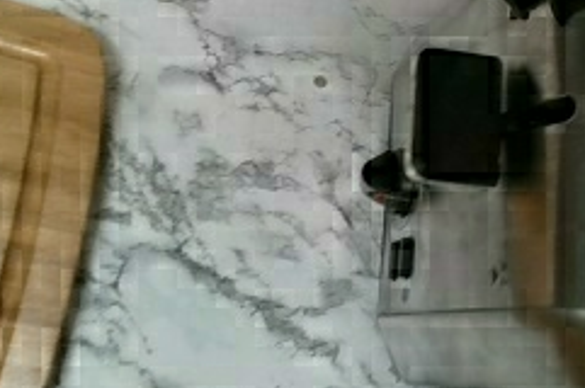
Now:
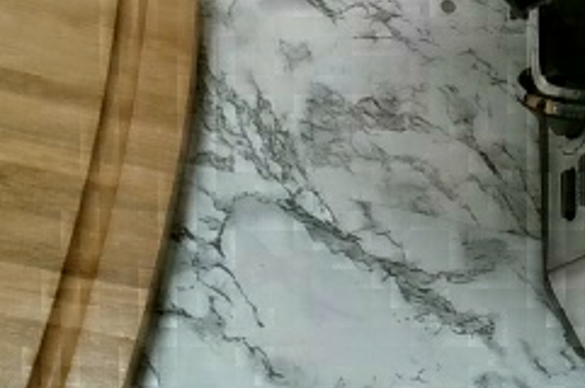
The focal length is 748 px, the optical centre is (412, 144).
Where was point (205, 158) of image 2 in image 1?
[107, 214]
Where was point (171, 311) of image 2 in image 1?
[76, 341]
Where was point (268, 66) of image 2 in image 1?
[163, 133]
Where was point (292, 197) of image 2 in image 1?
[180, 246]
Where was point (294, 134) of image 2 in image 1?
[184, 193]
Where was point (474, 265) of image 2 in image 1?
[327, 301]
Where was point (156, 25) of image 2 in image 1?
[68, 108]
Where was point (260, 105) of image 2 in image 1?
[156, 168]
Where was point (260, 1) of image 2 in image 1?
[159, 75]
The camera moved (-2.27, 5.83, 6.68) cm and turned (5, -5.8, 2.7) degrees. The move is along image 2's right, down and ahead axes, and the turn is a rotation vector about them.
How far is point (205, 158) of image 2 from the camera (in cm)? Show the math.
In image 1: (107, 214)
Lens distortion: small
With the camera's turn undone = (107, 214) rotated by (-5, 5.8, -2.7) degrees = (194, 289)
Shift in y = 289 − 158 = 131 px
Pixels from centre = 289 − 144 = 145 px
Depth = (focal length × move down − pixels from centre × move ahead) / shift = (748 × 5.83 − 145 × 6.68) / 131 = (4360.84 − 968.6) / 131 = 3392.24 / 131 = 25.9 cm
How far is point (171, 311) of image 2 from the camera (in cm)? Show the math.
In image 1: (76, 341)
Lens distortion: small
With the camera's turn undone = (76, 341) rotated by (-5, 5.8, -2.7) degrees = (166, 417)
Shift in y = 417 − 311 = 106 px
Pixels from centre = 417 − 144 = 273 px
Depth = (focal length × move down − pixels from centre × move ahead) / shift = (748 × 5.83 − 273 × 6.68) / 106 = (4360.84 − 1823.64) / 106 = 2537.2 / 106 = 23.9 cm
